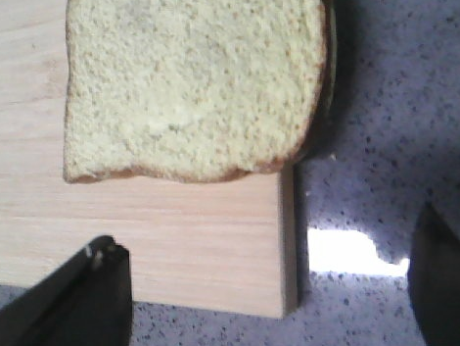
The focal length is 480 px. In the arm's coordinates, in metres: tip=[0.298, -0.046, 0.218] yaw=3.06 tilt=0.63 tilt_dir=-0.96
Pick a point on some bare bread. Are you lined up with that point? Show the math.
Bare bread: at (191, 58)
Going straight down, the gripper lands at: (372, 228)
Offset right in the image ≈ -0.071 m
Offset up in the image ≈ 0.079 m
Image right, in the arm's axes = (cos(yaw), sin(yaw)) = (cos(3.06), sin(3.06)) = (-0.997, 0.082)
Image up, in the arm's axes = (-sin(yaw), cos(yaw)) = (-0.082, -0.997)
Move = offset right × image right + offset up × image up = -0.071 × (-0.997, 0.082) + 0.079 × (-0.082, -0.997) = (0.064, -0.085) m
New position = tip + move = (0.298, -0.046) + (0.064, -0.085) = (0.362, -0.131) m
Distance to move = √(0.064² + (-0.085)²) = 0.106 m
Lined up (within 0.02 m)? 0.106 ≥ 0.02, so no
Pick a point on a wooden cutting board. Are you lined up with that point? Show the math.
Wooden cutting board: at (6, 205)
Going straight down, the gripper lands at: (372, 228)
Offset right in the image ≈ -0.218 m
Offset up in the image ≈ 0.012 m
Image right, in the arm's axes = (cos(yaw), sin(yaw)) = (cos(3.06), sin(3.06)) = (-0.997, 0.082)
Image up, in the arm's axes = (-sin(yaw), cos(yaw)) = (-0.082, -0.997)
Move = offset right × image right + offset up × image up = -0.218 × (-0.997, 0.082) + 0.012 × (-0.082, -0.997) = (0.216, -0.030) m
New position = tip + move = (0.298, -0.046) + (0.216, -0.030) = (0.514, -0.076) m
Distance to move = √(0.216² + (-0.030)²) = 0.218 m
Lined up (within 0.02 m)? 0.218 ≥ 0.02, so no
